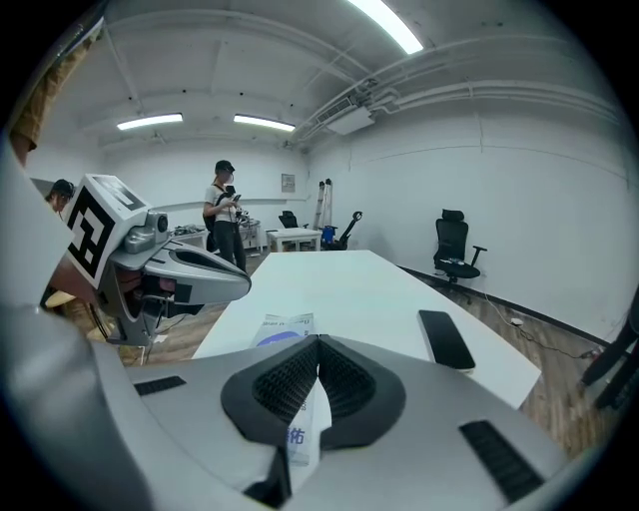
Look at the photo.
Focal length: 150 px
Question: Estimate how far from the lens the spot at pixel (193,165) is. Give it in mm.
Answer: Around 2565 mm.

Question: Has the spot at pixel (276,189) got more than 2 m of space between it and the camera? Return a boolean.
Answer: True

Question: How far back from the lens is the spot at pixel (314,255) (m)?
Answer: Estimated at 0.788 m.

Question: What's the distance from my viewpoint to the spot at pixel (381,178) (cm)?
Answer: About 257.9 cm.

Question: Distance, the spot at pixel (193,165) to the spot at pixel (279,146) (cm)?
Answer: Just about 226.3 cm.

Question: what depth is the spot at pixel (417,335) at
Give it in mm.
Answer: Roughly 247 mm.

